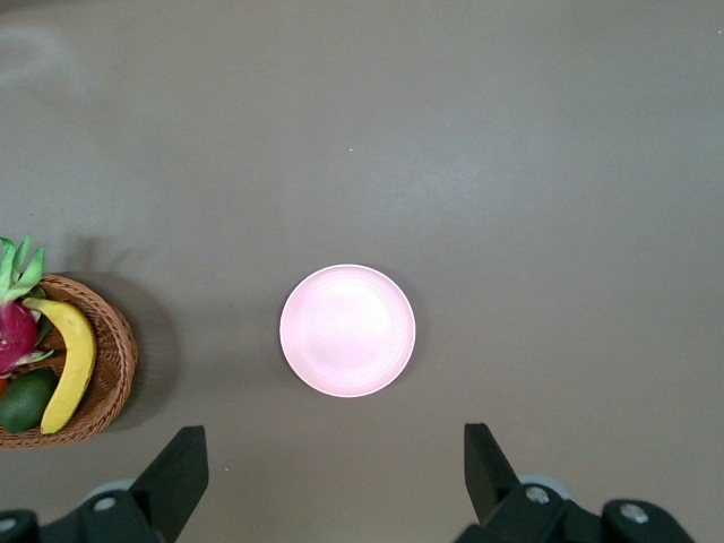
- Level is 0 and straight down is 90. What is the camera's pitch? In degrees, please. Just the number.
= 85
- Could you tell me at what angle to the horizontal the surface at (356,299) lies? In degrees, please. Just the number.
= 1
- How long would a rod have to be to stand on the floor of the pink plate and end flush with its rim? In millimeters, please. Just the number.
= 14
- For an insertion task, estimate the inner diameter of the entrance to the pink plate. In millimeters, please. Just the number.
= 181
